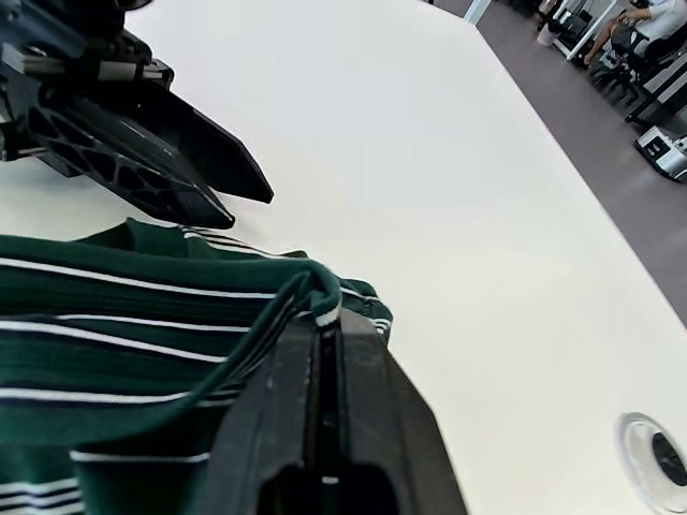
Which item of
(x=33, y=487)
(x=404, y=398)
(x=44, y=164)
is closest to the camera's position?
(x=404, y=398)

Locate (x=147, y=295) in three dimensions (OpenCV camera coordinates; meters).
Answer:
(-0.071, 0.005, 0.120)

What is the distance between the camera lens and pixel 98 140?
0.424ft

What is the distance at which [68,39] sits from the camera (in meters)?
0.12

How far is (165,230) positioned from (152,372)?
62mm

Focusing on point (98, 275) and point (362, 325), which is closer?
point (362, 325)

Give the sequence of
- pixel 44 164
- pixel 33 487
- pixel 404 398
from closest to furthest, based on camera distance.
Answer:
pixel 404 398
pixel 33 487
pixel 44 164

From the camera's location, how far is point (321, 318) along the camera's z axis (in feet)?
0.25

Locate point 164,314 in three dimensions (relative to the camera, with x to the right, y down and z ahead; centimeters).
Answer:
(-6.5, 1.3, 12.1)

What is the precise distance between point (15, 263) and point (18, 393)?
47mm

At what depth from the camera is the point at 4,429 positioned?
10.4cm

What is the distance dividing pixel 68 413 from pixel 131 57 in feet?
0.47

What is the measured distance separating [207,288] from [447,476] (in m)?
0.10

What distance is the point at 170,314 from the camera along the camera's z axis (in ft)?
0.40

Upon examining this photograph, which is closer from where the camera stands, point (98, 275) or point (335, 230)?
point (98, 275)

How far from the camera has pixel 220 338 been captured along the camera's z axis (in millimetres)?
119

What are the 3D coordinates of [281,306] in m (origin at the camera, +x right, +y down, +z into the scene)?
(-0.019, 0.008, 0.103)

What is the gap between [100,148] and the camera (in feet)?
0.43

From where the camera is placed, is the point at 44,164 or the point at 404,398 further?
the point at 44,164

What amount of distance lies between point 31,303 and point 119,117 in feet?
0.26

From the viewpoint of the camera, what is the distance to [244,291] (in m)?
0.12

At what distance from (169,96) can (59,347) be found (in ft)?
0.39

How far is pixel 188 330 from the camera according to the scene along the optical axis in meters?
0.12
